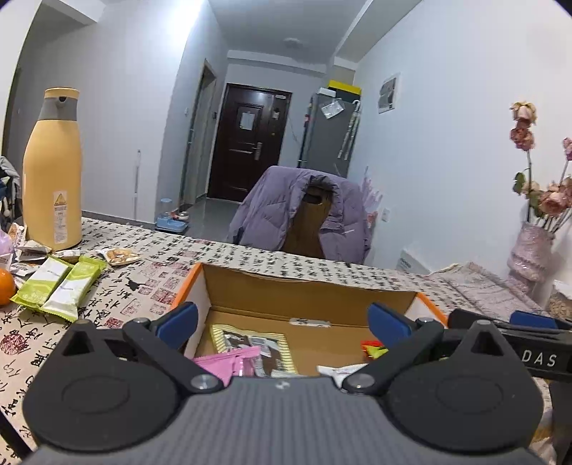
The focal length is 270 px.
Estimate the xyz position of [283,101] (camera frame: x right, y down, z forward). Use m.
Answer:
(0.002, -2.435, 4.311)

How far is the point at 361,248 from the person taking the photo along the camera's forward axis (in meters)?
1.192

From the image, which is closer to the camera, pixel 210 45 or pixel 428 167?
pixel 428 167

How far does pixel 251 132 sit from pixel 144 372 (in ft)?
15.846

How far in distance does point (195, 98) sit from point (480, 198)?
10.778 ft

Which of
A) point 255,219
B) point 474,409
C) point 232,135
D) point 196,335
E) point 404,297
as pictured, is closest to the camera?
point 474,409

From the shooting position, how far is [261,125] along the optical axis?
443.7 centimetres

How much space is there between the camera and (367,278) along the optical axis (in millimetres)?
582

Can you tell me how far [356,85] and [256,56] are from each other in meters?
1.982

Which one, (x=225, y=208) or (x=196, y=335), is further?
(x=225, y=208)

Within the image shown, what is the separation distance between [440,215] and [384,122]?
1243mm

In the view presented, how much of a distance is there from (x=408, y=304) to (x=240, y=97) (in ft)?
15.607

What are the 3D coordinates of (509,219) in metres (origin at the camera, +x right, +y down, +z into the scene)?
(0.856, -0.072, 0.743)

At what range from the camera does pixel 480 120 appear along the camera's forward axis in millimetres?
904

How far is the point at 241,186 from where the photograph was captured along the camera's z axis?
4717mm

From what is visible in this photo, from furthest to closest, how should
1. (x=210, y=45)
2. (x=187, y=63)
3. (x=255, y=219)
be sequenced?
(x=210, y=45)
(x=187, y=63)
(x=255, y=219)

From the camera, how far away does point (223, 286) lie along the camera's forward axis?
0.348 m

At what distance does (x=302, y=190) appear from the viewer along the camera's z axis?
3.744ft

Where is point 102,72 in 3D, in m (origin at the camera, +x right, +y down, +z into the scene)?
(-1.995, -1.820, 2.000)

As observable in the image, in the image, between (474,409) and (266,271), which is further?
(266,271)

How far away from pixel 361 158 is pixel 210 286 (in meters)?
2.586

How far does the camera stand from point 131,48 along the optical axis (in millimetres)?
1964

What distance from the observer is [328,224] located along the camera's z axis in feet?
3.801
